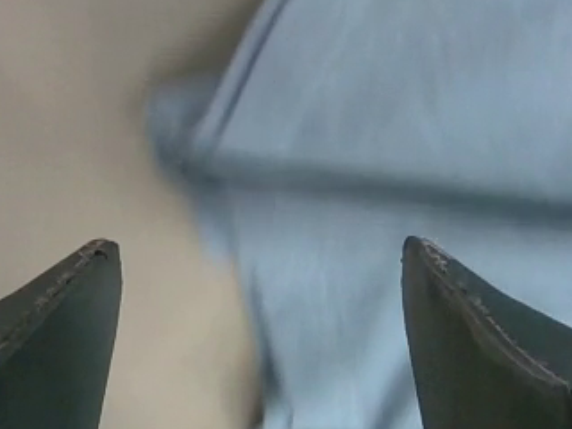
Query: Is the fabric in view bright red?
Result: No, it's blue-grey.
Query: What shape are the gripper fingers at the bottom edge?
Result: They taper to blunt, rounded tips.
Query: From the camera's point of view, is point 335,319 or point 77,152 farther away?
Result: point 335,319
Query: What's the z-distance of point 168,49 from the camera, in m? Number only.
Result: 0.191
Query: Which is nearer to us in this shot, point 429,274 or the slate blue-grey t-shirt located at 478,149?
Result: point 429,274
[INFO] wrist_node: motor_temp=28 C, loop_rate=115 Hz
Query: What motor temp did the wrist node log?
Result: 28 C
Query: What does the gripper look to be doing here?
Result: Probably handling or folding fabric.
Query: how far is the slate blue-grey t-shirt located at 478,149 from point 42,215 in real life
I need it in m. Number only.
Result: 0.135
